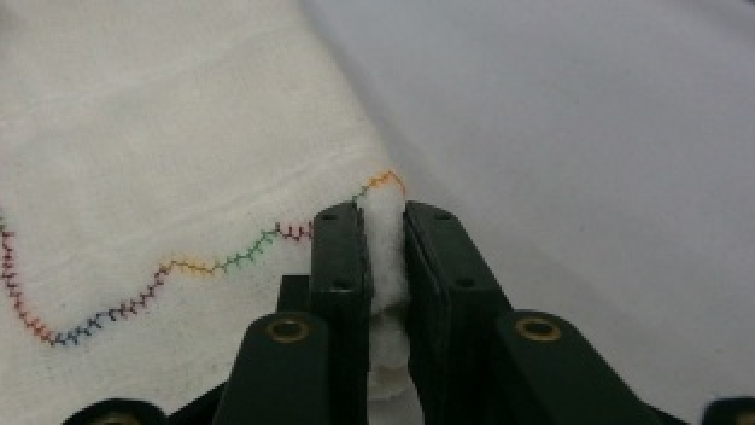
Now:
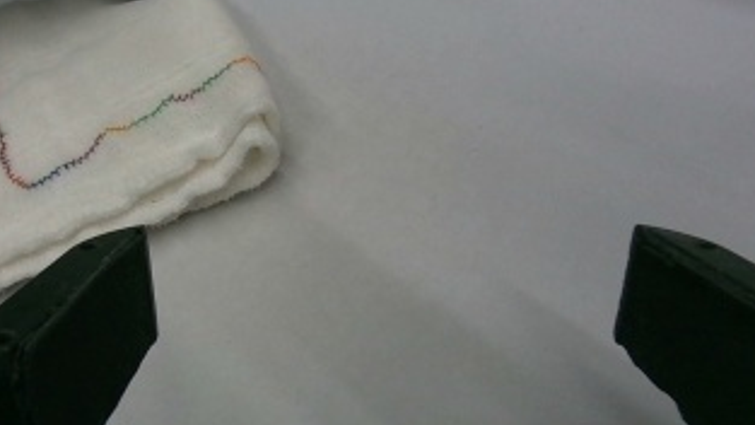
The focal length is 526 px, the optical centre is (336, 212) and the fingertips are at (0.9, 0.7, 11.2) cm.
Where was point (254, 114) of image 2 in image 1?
[406, 297]
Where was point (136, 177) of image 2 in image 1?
[227, 363]
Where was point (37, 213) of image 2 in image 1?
[69, 396]
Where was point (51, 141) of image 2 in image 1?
[86, 263]
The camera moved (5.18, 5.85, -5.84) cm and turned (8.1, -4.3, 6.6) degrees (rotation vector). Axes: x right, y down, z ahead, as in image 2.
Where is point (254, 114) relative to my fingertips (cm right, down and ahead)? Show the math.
Match in image 1: (406, 297)
Lens distortion: small
Without the rotation = (406, 297) rotated by (-8.1, 4.3, -6.6) degrees = (464, 366)
Disparity in y = 366 - 114 = 252 px
Pixels from centre = 366 - 212 = 154 px
Depth = (focal length · move down - pixels from centre · move ahead) / disparity = (526 · 5.85 - 154 · (-5.84)) / 252 = (3077.1 - (-899.36)) / 252 = 3976.46 / 252 = 15.8 cm
Right of the camera = (x - centre x) · depth / focal length = (254 - 336) · 15.8 / 526 = -2.5 cm
Down from the camera = (y - centre y) · depth / focal length = (114 - 212) · 15.8 / 526 = -2.9 cm
From the fingertips = (right, down, depth) - fingertips = (-2.5, -2.9, 15.8) - (0.9, 0.7, 11.2) = (-3.4, -3.6, 4.6) cm
Between the fingers? no
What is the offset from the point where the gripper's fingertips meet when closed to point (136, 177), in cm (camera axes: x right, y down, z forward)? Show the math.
Match in image 1: (227, 363)
Lens distortion: small
Without the rotation = (227, 363) rotated by (-8.1, 4.3, -6.6) degrees = (286, 455)
Disparity in y = 455 - 177 = 278 px
Pixels from centre = 455 - 212 = 243 px
Depth = (focal length · move down - pixels from centre · move ahead) / disparity = (526 · 5.85 - 243 · (-5.84)) / 278 = (3077.1 - (-1419.12)) / 278 = 4496.22 / 278 = 16.2 cm
Right of the camera = (x - centre x) · depth / focal length = (136 - 336) · 16.2 / 526 = -6.2 cm
Down from the camera = (y - centre y) · depth / focal length = (177 - 212) · 16.2 / 526 = -1.1 cm
From the fingertips = (right, down, depth) - fingertips = (-6.2, -1.1, 16.2) - (0.9, 0.7, 11.2) = (-7.1, -1.8, 5.0) cm
Between the fingers? no
